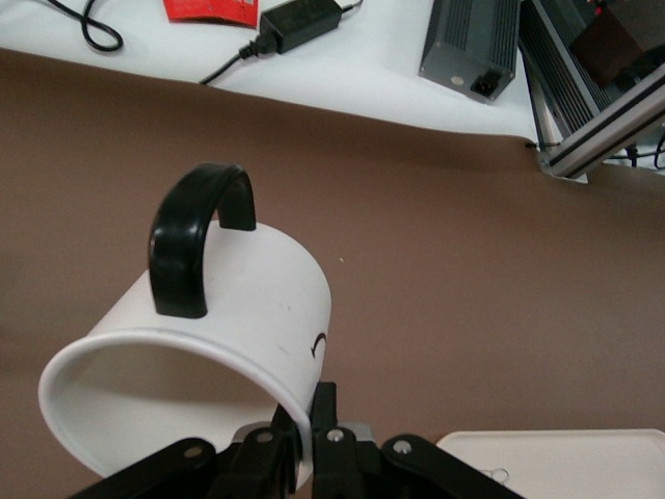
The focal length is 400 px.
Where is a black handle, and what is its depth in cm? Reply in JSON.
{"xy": [213, 186], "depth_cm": 11.5}
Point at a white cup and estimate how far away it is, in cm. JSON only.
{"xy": [153, 378], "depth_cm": 17.1}
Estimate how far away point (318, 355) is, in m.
0.146
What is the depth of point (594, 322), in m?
0.490
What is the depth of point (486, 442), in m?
0.399
